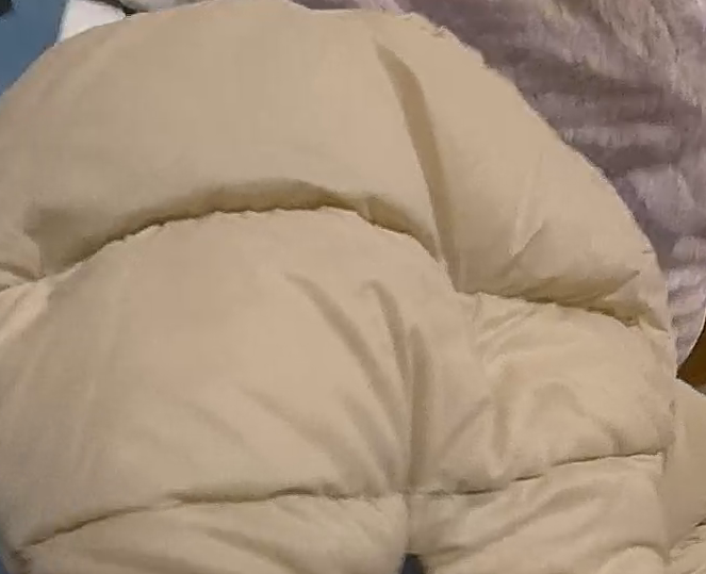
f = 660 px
(1) How far into the scene is the spot at pixel (679, 559), counting from the camera in centimeters?
Solution: Around 19.8 centimeters
(2) How far into the scene is the spot at pixel (488, 452), counting from the camera in centimeters?
Solution: Around 10.5 centimeters
(3) How far into the scene is the spot at pixel (448, 403), counting from the camera in centimeters?
Solution: Around 10.3 centimeters
(4) How far into the scene is the spot at pixel (548, 443), counting from the camera in centimeters?
Solution: Around 11.3 centimeters
(5) How far into the scene is the spot at pixel (578, 39), counting from the camera in centimeters?
Solution: Around 31.1 centimeters
(6) How far into the scene is the spot at pixel (128, 177), counting from the camera in centimeters?
Solution: Around 9.8 centimeters
(7) Quick one: depth of the spot at pixel (201, 136) in centimeters?
Solution: Around 10.2 centimeters
